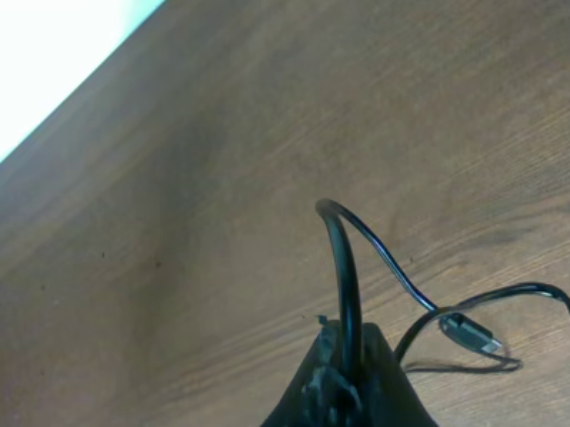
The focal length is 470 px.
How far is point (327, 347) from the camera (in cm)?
7.9
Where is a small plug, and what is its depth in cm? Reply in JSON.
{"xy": [460, 327], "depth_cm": 38.4}
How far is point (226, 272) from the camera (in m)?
0.489
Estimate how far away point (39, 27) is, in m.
0.506
